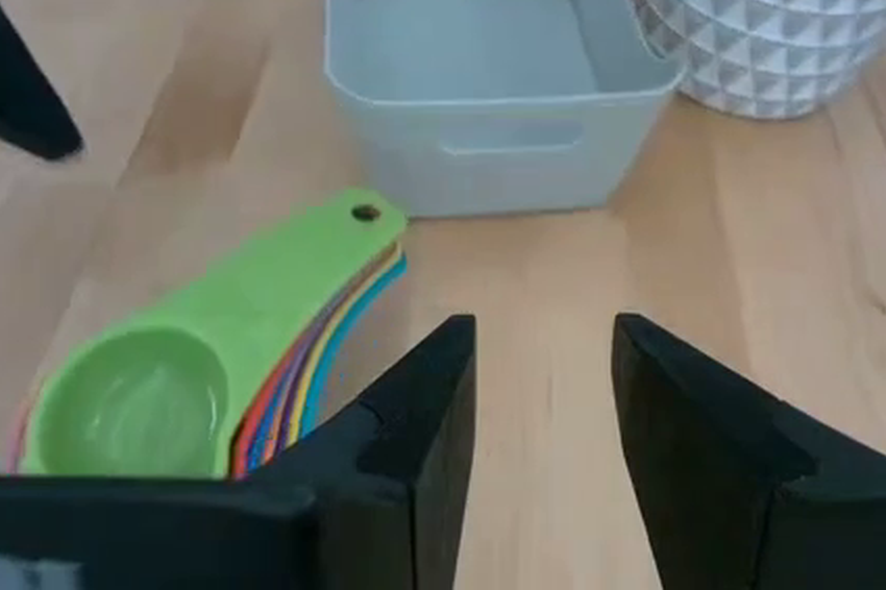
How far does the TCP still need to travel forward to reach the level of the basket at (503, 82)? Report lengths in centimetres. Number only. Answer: 26.5
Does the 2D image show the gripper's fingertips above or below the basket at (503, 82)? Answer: below
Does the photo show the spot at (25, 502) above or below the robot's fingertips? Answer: below
